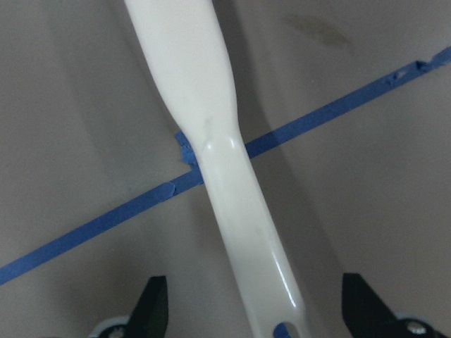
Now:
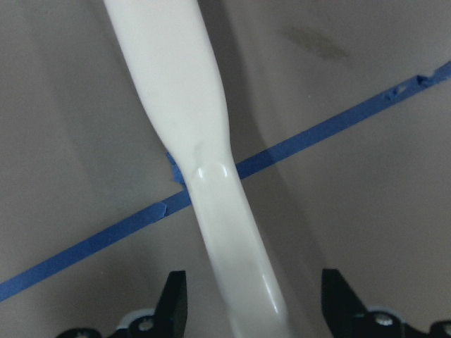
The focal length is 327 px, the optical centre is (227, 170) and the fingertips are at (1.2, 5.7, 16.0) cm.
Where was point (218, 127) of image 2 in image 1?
[227, 104]
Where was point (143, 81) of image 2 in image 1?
[155, 59]
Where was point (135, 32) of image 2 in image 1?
[150, 15]
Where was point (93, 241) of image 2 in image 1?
[104, 219]
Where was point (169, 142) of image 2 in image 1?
[180, 117]
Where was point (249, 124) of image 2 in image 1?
[254, 107]
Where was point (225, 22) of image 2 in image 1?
[232, 10]
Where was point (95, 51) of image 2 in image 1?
[108, 38]
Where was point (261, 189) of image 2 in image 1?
[268, 169]
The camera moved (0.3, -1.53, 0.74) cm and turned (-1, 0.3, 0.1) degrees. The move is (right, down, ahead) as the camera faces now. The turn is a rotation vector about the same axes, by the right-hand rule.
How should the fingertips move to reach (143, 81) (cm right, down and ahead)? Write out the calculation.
In image 1: (155, 59)
Lens distortion: small
With the camera's turn undone = (155, 59) rotated by (1, -0.3, -0.1) degrees = (153, 53)
Shift in y = 53 - 81 = -28 px
Pixels from centre = 53 - 170 = -117 px
Depth = (focal length * move down - pixels from centre * move ahead) / shift = (327 * (-1.53) - (-117) * 0.74) / (-28) = (-500.31 - (-86.58)) / (-28) = -413.73 / (-28) = 14.8 cm
Right of the camera = (x - centre x) * depth / focal length = (143 - 227) * 14.8 / 327 = -3.8 cm
Down from the camera = (y - centre y) * depth / focal length = (81 - 170) * 14.8 / 327 = -4.0 cm
From the fingertips = (right, down, depth) - fingertips = (-3.8, -4.0, 14.8) - (1.2, 5.7, 16.0) = (-5.0, -9.7, -1.2) cm
Would the fingertips close on that exact spot? no
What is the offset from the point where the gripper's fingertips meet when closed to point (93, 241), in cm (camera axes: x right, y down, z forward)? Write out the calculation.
In image 1: (104, 219)
Lens distortion: small
With the camera's turn undone = (104, 219) rotated by (1, -0.3, -0.1) degrees = (102, 213)
Shift in y = 213 - 241 = -28 px
Pixels from centre = 213 - 170 = 43 px
Depth = (focal length * move down - pixels from centre * move ahead) / shift = (327 * (-1.53) - 43 * 0.74) / (-28) = (-500.31 - 31.82) / (-28) = -532.13 / (-28) = 19.0 cm
Right of the camera = (x - centre x) * depth / focal length = (93 - 227) * 19.0 / 327 = -7.8 cm
Down from the camera = (y - centre y) * depth / focal length = (241 - 170) * 19.0 / 327 = 4.1 cm
From the fingertips = (right, down, depth) - fingertips = (-7.8, 4.1, 19.0) - (1.2, 5.7, 16.0) = (-9.0, -1.6, 3.0) cm
Would the fingertips close on that exact spot? no
